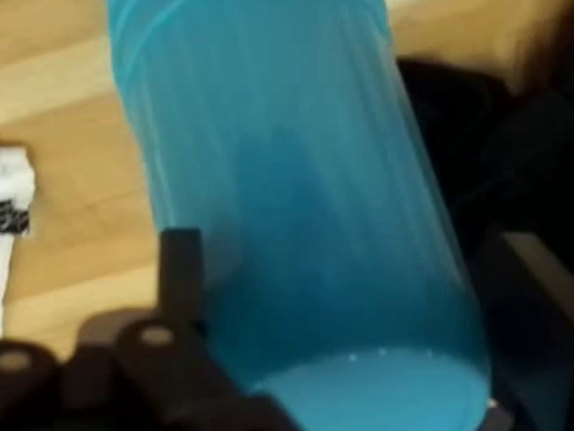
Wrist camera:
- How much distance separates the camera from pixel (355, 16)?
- Roughly 203 millimetres from the viewpoint.
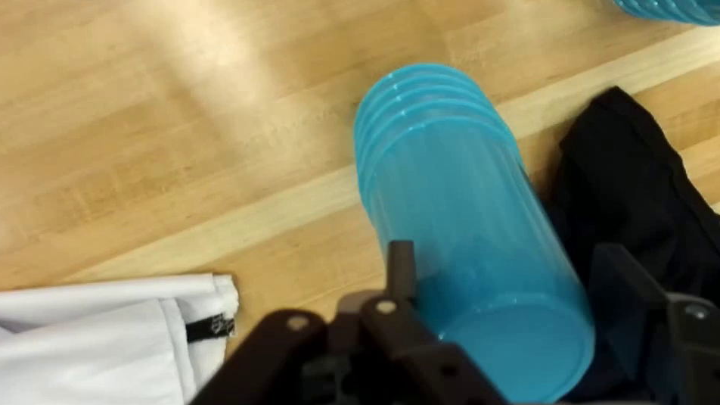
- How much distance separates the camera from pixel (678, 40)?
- Roughly 335 millimetres from the viewpoint.
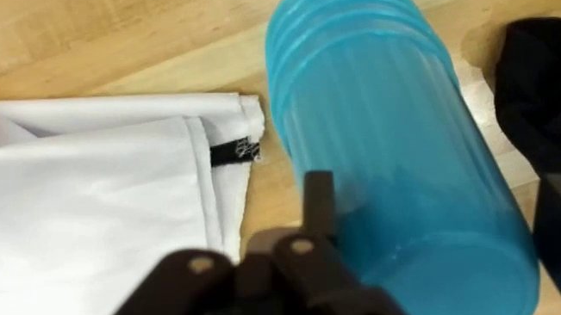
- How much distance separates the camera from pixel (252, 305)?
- Roughly 115 millimetres from the viewpoint.
